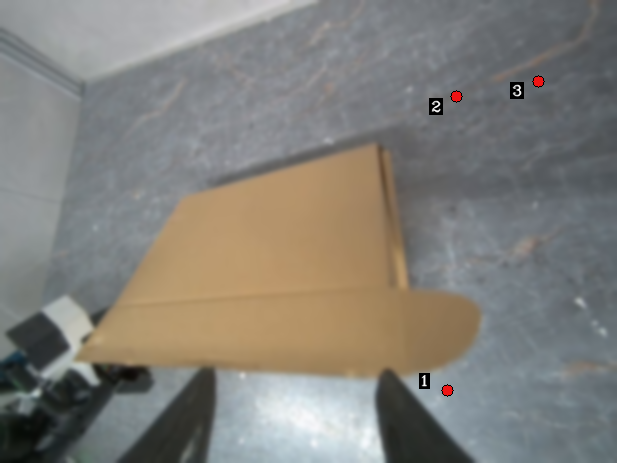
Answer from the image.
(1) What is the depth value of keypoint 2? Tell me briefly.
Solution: Keypoint 2 sits about 297 mm away.
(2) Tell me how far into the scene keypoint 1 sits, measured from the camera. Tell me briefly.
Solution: I'd estimate 257 mm.
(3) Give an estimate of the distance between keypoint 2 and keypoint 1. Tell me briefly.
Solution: ~289 mm
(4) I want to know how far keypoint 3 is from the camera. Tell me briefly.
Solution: Estimated at 272 mm.
